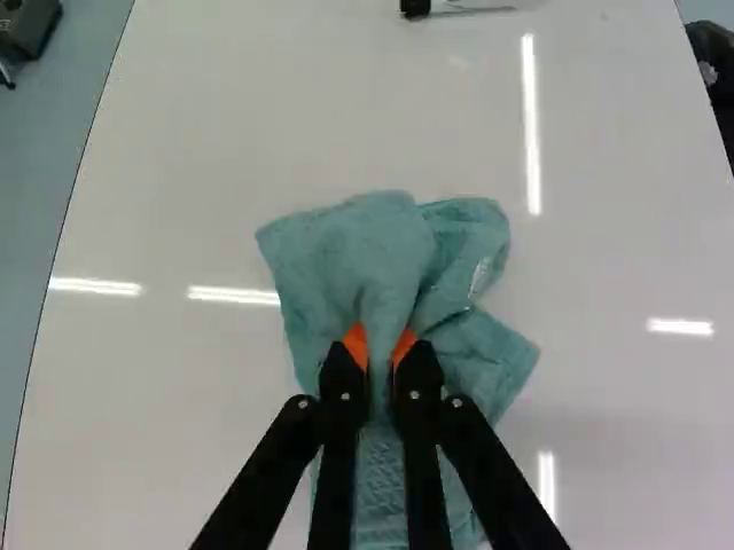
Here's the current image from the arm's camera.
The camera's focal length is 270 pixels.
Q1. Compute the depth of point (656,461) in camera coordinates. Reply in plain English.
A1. Point (656,461) is at a depth of 0.189 m.

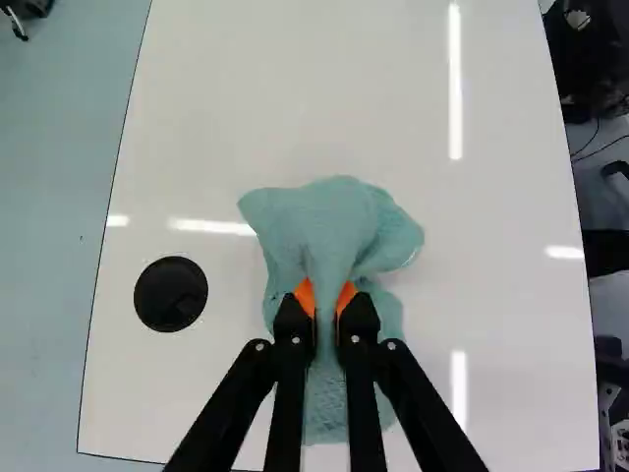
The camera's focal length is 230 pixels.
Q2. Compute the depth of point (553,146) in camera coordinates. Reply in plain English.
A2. Point (553,146) is at a depth of 0.302 m.

